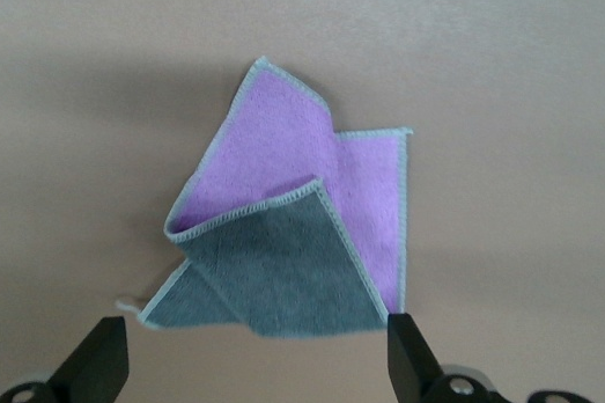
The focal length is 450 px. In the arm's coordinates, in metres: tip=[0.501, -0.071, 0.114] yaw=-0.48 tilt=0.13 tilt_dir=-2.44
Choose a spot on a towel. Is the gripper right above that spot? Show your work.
Towel: pixel (287, 222)
Going straight down, the gripper lands at: (276, 218)
Offset right in the picture ≈ 0.006 m
Offset up in the picture ≈ -0.003 m
Picture right, in the arm's axes = (cos(yaw), sin(yaw)) = (cos(-0.48), sin(-0.48)) = (0.887, -0.462)
Picture up, in the arm's axes = (-sin(yaw), cos(yaw)) = (0.462, 0.887)
Move = offset right · picture right + offset up · picture up = 0.006 · (0.887, -0.462) + (-0.003) · (0.462, 0.887) = (0.004, -0.005) m
Target = tip + move = (0.501, -0.071) + (0.004, -0.005) = (0.505, -0.076) m
Length of the move = √(0.004² + (-0.005)²) = 0.006 m
Lined up (within 0.02 m)? 0.006 < 0.02, so yes
